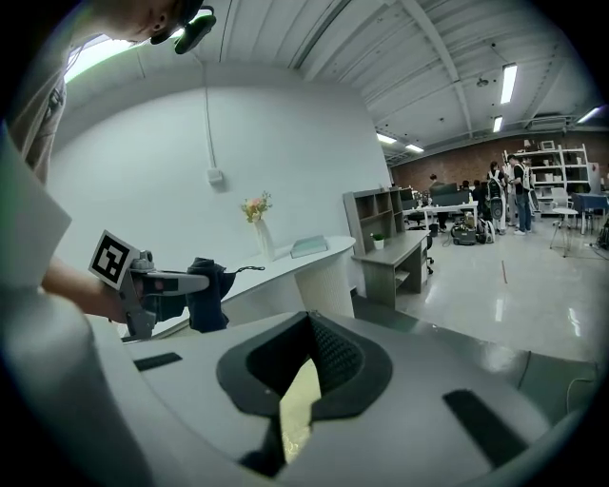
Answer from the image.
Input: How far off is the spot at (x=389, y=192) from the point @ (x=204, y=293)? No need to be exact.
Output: I get 179 cm.
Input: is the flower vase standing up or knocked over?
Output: the vase is standing upright.
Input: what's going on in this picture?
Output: a gripper holds something pale yellow in a big open office-like room, with a person close by on the left, a vase of flowers on a white counter, and a group of people in the background.
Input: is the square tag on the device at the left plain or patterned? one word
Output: patterned
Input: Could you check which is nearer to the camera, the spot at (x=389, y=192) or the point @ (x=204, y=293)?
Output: The point @ (x=204, y=293) is closest.
